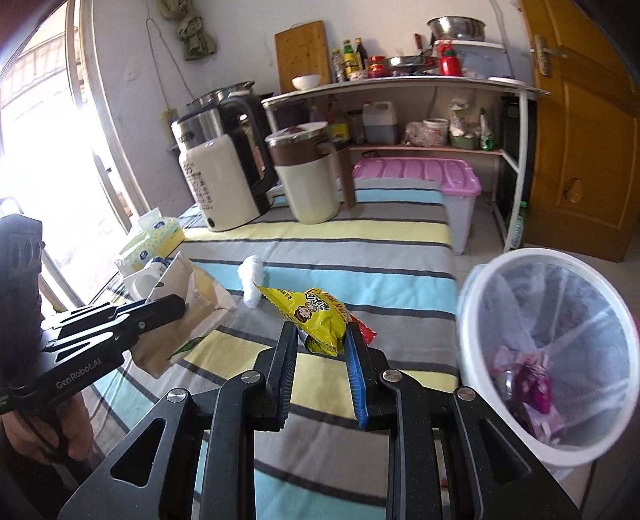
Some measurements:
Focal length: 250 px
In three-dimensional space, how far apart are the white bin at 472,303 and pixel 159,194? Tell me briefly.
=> The Euclidean distance from the white bin at 472,303 to pixel 159,194 measures 153.1 centimetres.
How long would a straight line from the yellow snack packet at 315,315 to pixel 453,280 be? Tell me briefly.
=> A string stretched from the yellow snack packet at 315,315 to pixel 453,280 would measure 16.8 centimetres.
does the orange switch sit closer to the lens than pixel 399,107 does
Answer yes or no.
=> I can't spot any orange switch.
